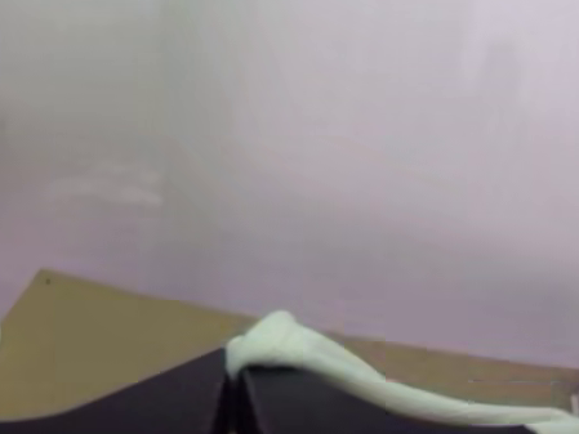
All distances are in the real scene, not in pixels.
[request] Next, the distance between the spot at pixel (400, 168) and the spot at pixel (284, 223). Tell me briefly.
[reply] Around 20.1 centimetres.
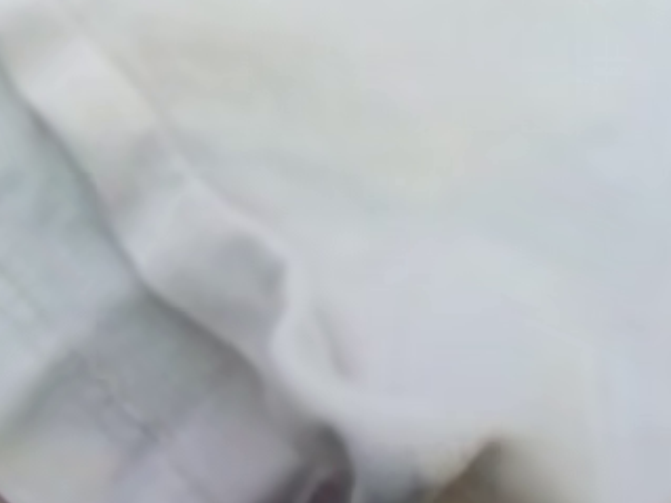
[request] Next, the distance between the spot at pixel (177, 131) and the spot at pixel (385, 306). Tell me briefly.
[reply] Around 4.8 centimetres.
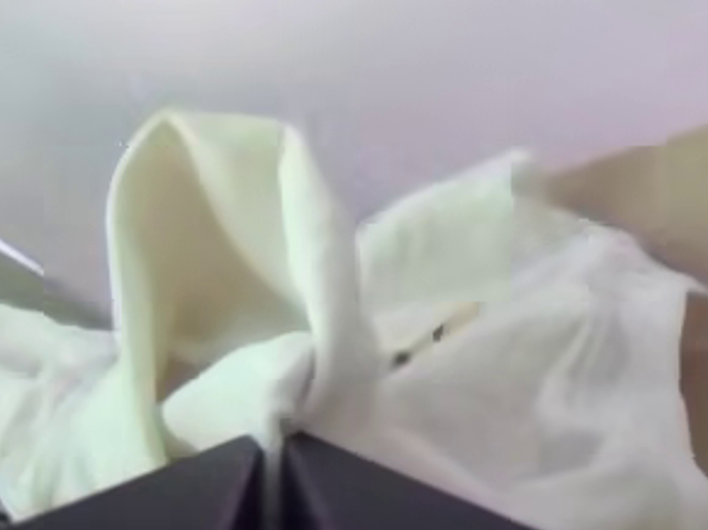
[request] Next, the distance between the spot at pixel (470, 49) and the spot at pixel (434, 1). Tell me briefly.
[reply] Around 5.6 centimetres.
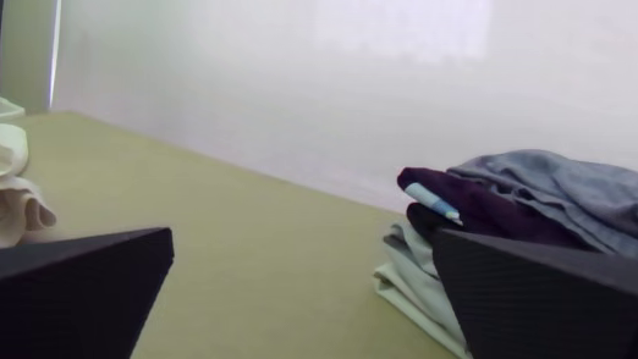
[request] Next, the distance between the spot at pixel (16, 3) and the spot at pixel (135, 60). Tell me briefly.
[reply] Around 85.9 centimetres.
